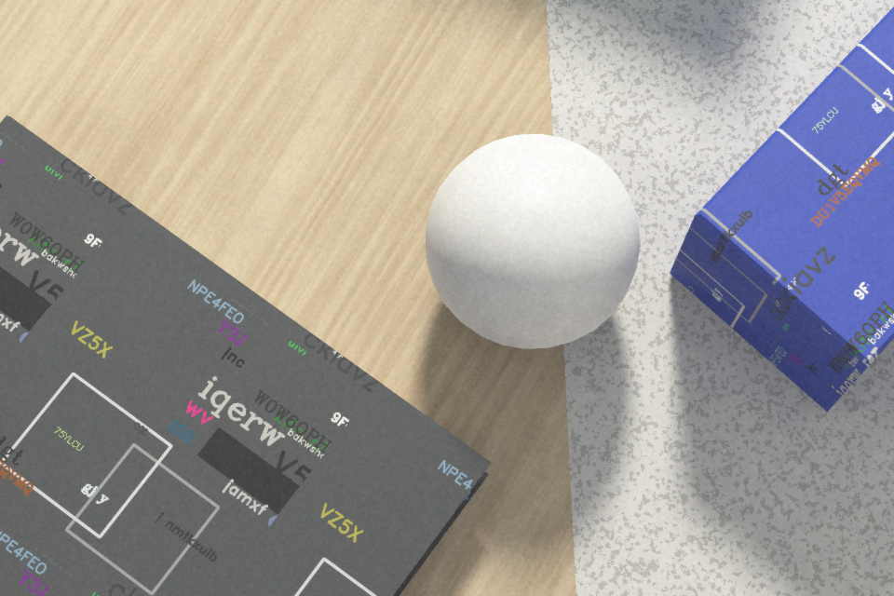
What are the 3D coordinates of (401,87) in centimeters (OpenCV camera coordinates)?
(-1.0, -4.5, 44.3)

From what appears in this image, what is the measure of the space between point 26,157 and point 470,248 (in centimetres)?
9.7

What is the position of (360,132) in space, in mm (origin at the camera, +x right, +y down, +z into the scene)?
(-18, -35, 440)

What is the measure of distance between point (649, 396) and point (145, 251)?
0.352ft

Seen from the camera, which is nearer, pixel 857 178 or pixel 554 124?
pixel 857 178

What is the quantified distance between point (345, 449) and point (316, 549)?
21 millimetres

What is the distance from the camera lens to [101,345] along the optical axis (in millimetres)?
412

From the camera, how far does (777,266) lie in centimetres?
39.1

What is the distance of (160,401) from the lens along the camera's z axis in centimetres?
40.9

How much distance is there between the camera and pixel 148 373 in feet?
1.347

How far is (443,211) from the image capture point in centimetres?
40.0

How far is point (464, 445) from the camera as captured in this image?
408 mm

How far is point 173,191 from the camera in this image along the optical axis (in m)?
0.435

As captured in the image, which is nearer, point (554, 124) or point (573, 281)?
point (573, 281)

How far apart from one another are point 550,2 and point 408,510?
0.119 metres

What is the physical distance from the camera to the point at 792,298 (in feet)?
1.279

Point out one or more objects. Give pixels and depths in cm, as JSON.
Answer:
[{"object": "ball", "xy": [532, 241], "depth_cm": 39.0}]
